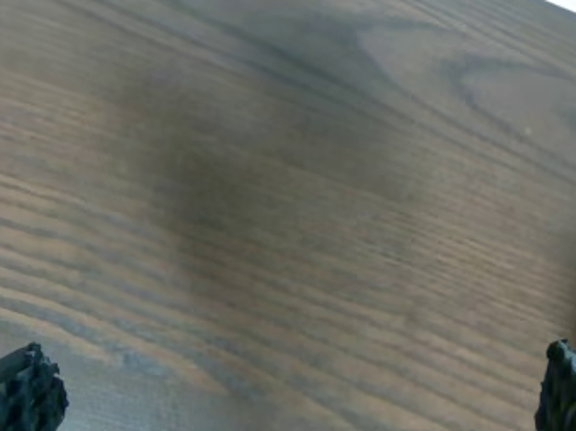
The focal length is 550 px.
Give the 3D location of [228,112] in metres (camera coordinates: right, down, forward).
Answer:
(-0.037, -0.065, 0.350)

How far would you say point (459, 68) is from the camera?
0.39 m

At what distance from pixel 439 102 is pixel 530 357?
0.18 m

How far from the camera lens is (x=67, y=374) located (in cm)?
29.1

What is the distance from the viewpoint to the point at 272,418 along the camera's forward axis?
0.30m

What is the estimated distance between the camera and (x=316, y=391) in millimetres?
312

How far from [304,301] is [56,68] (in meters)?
0.21

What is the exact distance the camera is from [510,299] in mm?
351

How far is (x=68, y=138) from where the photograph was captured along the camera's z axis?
0.33m

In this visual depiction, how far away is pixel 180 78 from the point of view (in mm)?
350

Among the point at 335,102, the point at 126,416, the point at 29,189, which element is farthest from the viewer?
the point at 335,102

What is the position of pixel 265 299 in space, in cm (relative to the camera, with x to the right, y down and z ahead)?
(-1.2, 4.8, 32.1)

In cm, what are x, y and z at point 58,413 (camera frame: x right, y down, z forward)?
(-4.0, 3.5, 9.9)

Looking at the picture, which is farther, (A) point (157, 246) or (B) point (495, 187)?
(B) point (495, 187)

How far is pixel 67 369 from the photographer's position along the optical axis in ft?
0.96

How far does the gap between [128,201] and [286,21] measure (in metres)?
0.17

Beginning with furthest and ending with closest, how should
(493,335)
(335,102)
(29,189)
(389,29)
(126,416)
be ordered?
(389,29) > (335,102) > (493,335) > (29,189) > (126,416)

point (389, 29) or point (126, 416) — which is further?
point (389, 29)

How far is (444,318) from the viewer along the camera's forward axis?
33.8 centimetres

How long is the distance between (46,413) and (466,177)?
0.33 meters

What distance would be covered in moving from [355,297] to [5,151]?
0.22m

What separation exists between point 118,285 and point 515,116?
0.29 m
